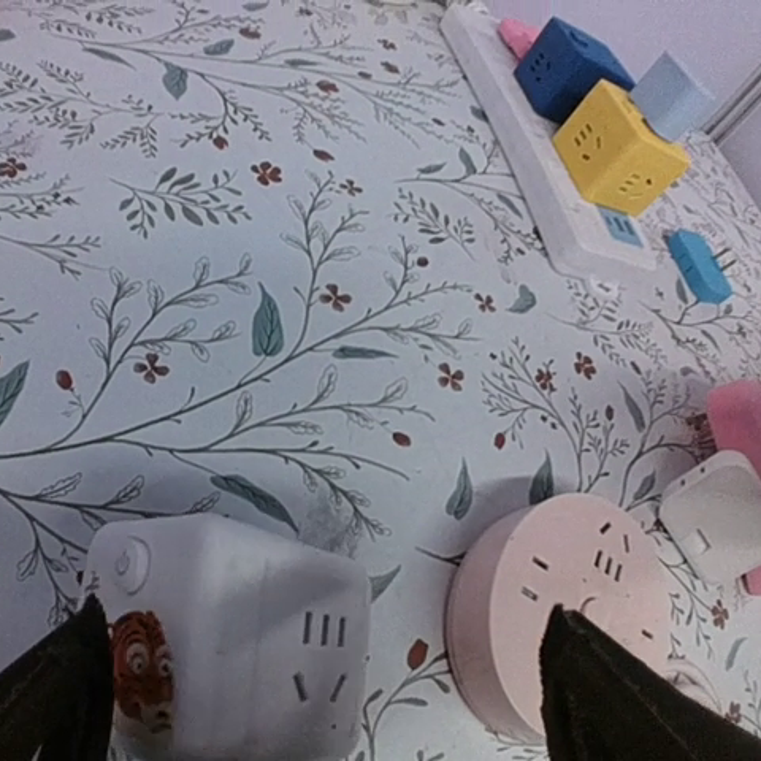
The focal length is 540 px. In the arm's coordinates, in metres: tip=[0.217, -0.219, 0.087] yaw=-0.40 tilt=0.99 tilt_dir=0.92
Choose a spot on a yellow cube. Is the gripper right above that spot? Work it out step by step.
Yellow cube: pixel (620, 165)
Spot straight below the gripper: (300, 646)
Gap right in the image ≈ 0.188 m
Gap up in the image ≈ 0.238 m
Image right, in the arm's axes = (cos(yaw), sin(yaw)) = (cos(-0.40), sin(-0.40)) = (0.921, -0.389)
Image up, in the arm's axes = (-sin(yaw), cos(yaw)) = (0.389, 0.921)
Move = gap right × image right + gap up × image up = 0.188 × (0.921, -0.389) + 0.238 × (0.389, 0.921) = (0.266, 0.146) m
Goal = tip + move = (0.217, -0.219) + (0.266, 0.146) = (0.483, -0.073) m
Length of the move = √(0.266² + 0.146²) = 0.303 m
Lined up (within 0.02 m)? 0.303 ≥ 0.02, so no
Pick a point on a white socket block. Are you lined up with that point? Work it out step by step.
White socket block: pixel (718, 511)
Spot straight below the gripper: (300, 646)
Gap right in the image ≈ 0.223 m
Gap up in the image ≈ 0.043 m
Image right, in the arm's axes = (cos(yaw), sin(yaw)) = (cos(-0.40), sin(-0.40)) = (0.921, -0.389)
Image up, in the arm's axes = (-sin(yaw), cos(yaw)) = (0.389, 0.921)
Move = gap right × image right + gap up × image up = 0.223 × (0.921, -0.389) + 0.043 × (0.389, 0.921) = (0.222, -0.047) m
Goal = tip + move = (0.217, -0.219) + (0.222, -0.047) = (0.439, -0.266) m
Length of the move = √(0.222² + (-0.047)²) = 0.227 m
Lined up (within 0.02 m)? 0.227 ≥ 0.02, so no
